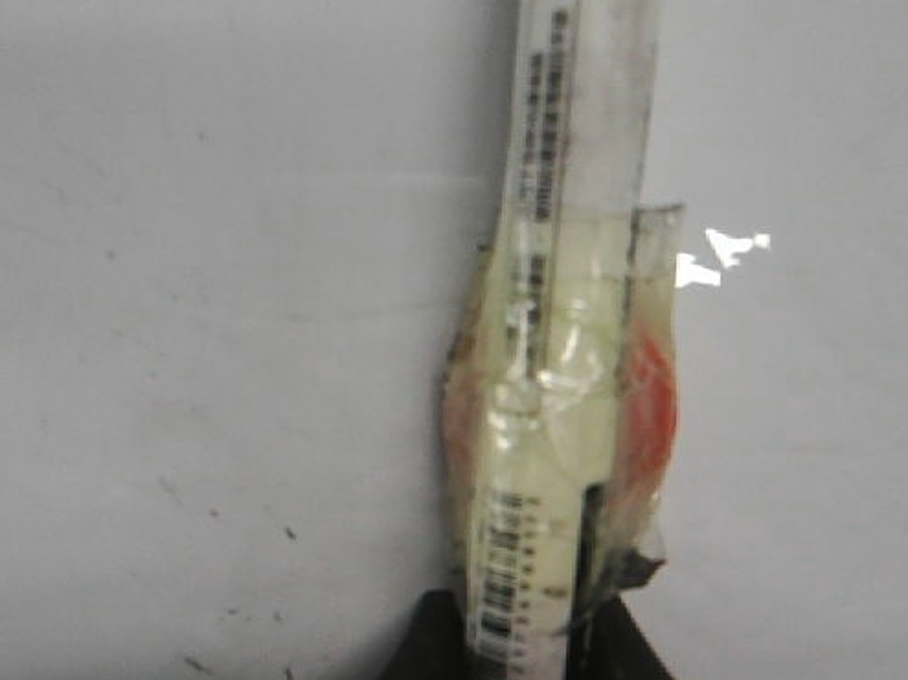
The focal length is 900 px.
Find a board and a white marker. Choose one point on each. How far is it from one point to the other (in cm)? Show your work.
Board: at (171, 278), depth ≈ 11.4 cm
White marker: at (561, 366), depth ≈ 8.8 cm
Offset in the image plane ≈ 4.9 cm
Depth offset = 11.4 − 8.8 = 2.6 cm
Total distance = √(offset in the image plane² + depth offset²) = √(4.9² + 2.6²) = 5.5 cm
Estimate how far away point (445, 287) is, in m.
0.118
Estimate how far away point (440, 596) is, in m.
0.111
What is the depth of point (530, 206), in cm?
8.7
